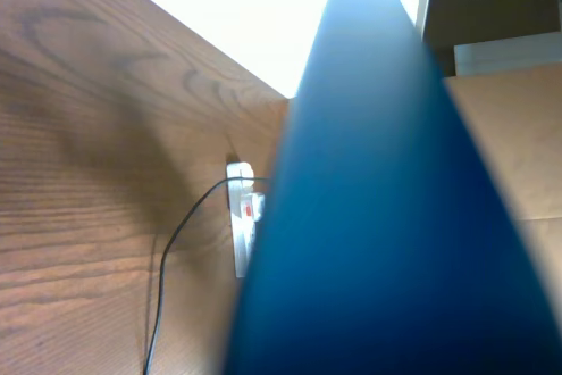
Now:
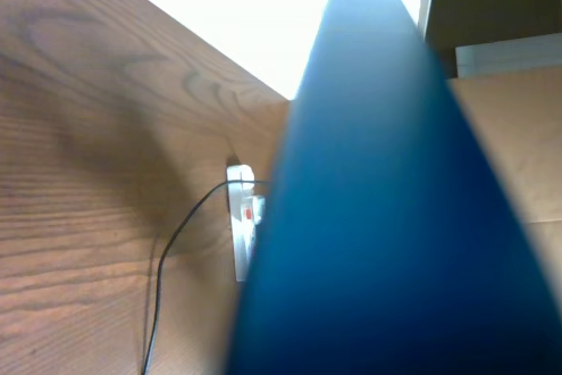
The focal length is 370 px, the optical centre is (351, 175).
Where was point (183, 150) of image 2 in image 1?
[184, 148]
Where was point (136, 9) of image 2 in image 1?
[137, 8]
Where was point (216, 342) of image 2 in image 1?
[216, 337]
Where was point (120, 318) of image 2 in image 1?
[123, 313]
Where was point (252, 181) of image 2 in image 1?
[252, 178]
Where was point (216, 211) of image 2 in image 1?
[216, 208]
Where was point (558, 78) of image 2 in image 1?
[554, 77]
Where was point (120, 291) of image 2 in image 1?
[123, 286]
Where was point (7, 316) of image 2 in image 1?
[14, 309]
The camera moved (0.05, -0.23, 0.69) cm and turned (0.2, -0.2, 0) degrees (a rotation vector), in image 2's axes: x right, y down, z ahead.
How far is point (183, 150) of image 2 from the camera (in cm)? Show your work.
Same point in image 1: (184, 148)
Lens distortion: small
Without the rotation = (184, 148) rotated by (-0.2, 0.2, 0) degrees = (186, 149)
Shift in x = 186 − 183 = 3 px, too small to triangulate
Depth by eye ≈ 52.1 cm
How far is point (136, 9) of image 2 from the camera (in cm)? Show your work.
Same point in image 1: (137, 8)
Lens distortion: small
Without the rotation = (137, 8) rotated by (-0.2, 0.2, 0) degrees = (139, 10)
Shift in x = 139 − 136 = 3 px, too small to triangulate
Depth by eye ≈ 45.1 cm
